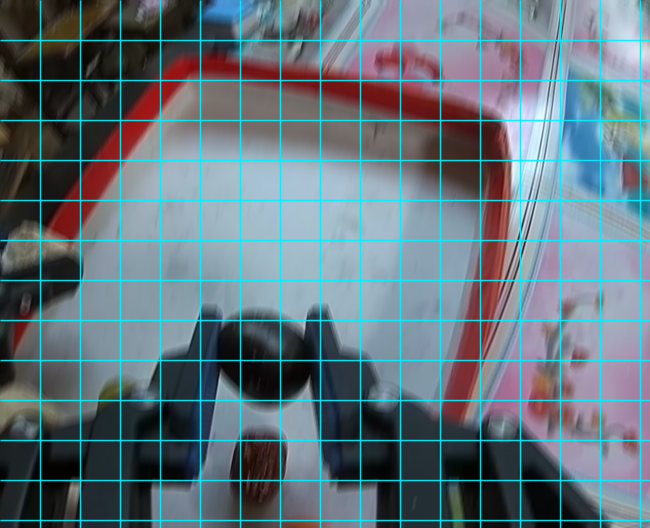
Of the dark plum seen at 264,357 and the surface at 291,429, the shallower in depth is the dark plum seen at 264,357.
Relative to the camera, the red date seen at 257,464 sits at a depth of 13.2 centimetres.
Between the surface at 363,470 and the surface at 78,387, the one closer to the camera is the surface at 363,470.
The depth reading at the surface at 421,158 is 20.8 centimetres.
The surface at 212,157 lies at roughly 21.7 centimetres from the camera.
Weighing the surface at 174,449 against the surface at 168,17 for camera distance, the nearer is the surface at 174,449.
